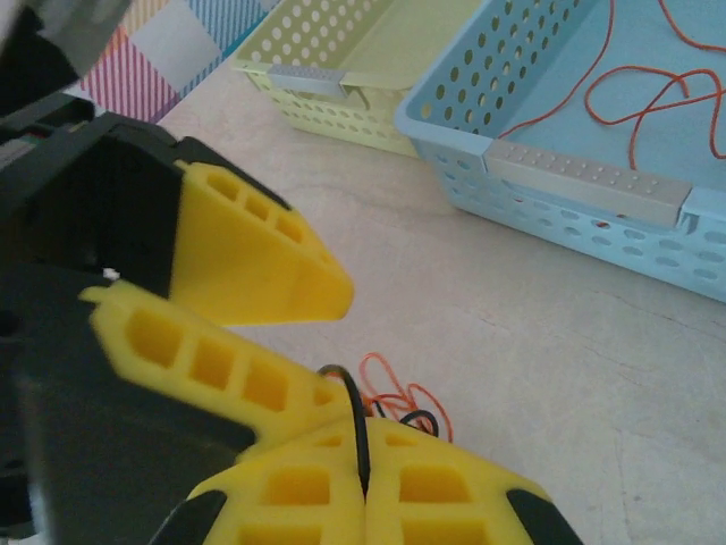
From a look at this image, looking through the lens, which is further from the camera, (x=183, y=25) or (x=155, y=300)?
(x=183, y=25)

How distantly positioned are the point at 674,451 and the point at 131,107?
67.1cm

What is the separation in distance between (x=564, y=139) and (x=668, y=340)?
0.142 metres

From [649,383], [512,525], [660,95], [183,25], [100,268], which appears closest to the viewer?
[512,525]

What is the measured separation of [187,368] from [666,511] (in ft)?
0.652

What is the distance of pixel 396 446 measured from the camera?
3.05 inches

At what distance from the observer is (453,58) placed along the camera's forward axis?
9.88 inches

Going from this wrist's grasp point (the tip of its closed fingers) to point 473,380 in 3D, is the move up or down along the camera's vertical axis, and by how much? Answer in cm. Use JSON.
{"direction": "down", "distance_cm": 2.1}

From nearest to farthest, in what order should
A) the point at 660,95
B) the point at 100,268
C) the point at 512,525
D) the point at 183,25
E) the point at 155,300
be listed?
the point at 512,525 → the point at 155,300 → the point at 100,268 → the point at 660,95 → the point at 183,25

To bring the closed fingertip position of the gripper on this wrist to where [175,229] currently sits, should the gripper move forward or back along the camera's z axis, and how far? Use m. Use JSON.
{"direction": "forward", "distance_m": 0.037}

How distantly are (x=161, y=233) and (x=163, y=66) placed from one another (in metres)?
0.575

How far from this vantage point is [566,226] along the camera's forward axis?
22.6 cm

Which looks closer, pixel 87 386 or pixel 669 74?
pixel 87 386

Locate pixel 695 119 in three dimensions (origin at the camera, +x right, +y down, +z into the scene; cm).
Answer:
(19.4, -8.8, 25.3)

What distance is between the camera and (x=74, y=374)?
2.60 inches

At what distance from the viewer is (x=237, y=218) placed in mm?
128

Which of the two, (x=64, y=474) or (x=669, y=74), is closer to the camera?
(x=64, y=474)

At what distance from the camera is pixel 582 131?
0.927 feet

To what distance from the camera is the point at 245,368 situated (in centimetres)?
8.6

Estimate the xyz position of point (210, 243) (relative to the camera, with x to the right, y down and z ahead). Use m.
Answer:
(-0.044, -0.009, 0.132)

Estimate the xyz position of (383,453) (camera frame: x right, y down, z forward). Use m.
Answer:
(0.004, 0.030, 0.074)

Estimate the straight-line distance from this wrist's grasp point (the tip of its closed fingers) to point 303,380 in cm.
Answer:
1.8

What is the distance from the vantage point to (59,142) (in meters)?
0.108

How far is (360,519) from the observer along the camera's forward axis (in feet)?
0.187

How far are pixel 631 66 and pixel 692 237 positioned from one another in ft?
0.565

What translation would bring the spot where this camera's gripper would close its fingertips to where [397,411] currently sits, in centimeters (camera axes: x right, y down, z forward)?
(2.0, 4.0, 15.1)

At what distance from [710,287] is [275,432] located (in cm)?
21.0
